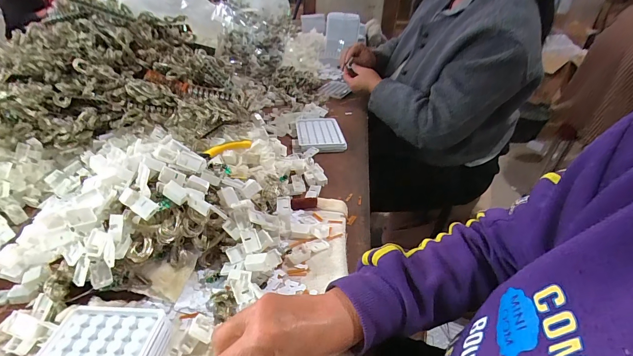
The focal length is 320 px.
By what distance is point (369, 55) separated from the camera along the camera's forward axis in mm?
956

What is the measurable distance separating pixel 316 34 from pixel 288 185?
1.108 metres

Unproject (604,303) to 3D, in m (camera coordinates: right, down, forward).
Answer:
(0.159, 0.069, 0.179)

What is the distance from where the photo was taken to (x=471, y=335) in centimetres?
26.4

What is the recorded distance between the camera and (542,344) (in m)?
0.199

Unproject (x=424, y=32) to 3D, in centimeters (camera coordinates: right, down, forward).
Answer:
(28.3, -38.3, 84.6)

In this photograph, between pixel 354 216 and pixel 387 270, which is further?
pixel 354 216

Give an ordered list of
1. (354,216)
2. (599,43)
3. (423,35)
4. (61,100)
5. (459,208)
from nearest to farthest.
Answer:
(354,216), (61,100), (423,35), (459,208), (599,43)

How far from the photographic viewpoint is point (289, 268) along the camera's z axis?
1.322 ft

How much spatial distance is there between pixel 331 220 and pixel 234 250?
0.151 metres

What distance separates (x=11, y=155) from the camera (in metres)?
0.516

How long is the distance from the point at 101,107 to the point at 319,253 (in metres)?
0.474

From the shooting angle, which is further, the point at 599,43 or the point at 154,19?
the point at 599,43

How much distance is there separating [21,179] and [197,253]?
34.8cm

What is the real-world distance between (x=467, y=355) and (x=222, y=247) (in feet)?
0.916

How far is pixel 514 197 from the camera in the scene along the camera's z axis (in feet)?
6.068

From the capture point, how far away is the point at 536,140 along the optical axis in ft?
7.931

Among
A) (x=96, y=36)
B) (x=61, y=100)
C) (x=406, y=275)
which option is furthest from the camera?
(x=96, y=36)

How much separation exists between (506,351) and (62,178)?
24.96 inches

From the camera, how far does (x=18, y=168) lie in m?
0.501

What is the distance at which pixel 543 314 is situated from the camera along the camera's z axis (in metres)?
0.208

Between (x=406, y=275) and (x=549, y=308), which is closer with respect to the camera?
(x=549, y=308)

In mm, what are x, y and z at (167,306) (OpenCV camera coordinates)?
(-165, 142, 356)
